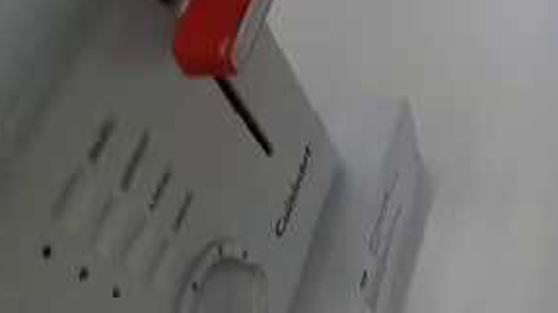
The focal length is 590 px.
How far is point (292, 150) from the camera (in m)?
0.254
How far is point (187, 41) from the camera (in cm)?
16.6
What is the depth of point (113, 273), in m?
0.169
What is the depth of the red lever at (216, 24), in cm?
17.5
